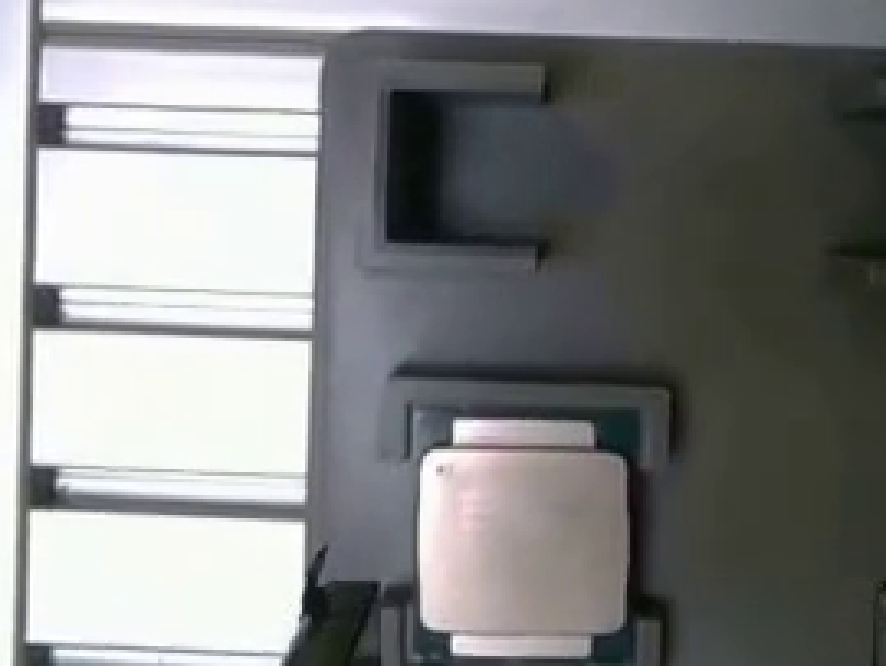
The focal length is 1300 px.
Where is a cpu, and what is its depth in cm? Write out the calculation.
Location: (520, 549)
Edges: (523, 418), (523, 661)
Size in the image = 661 - 418 = 243 px
Physical size ≈ 5.0 cm
Depth = focal length * physical size / size in the image = 1300 * 5.0 / 243 = 26.7 cm
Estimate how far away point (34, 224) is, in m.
0.281
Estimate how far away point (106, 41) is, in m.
0.279
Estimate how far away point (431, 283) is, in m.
0.272
